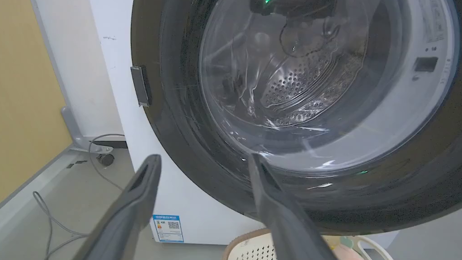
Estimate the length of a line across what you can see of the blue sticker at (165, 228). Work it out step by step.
Actual size ≈ 6.8 cm
Endpoints: (155, 228), (181, 228)
Apparent size = 181 - 155 = 26 px
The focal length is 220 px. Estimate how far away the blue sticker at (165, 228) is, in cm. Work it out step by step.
Distance from the camera = focal length × actual size / apparent size = 220 × 6.8 / 26 = 57.5 cm
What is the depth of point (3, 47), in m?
0.686
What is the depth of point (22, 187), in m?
0.786
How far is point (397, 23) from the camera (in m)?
0.300
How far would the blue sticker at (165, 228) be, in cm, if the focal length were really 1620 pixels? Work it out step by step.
Distance from the camera = focal length × actual size / apparent size = 1620 × 6.8 / 26 = 423.7 cm
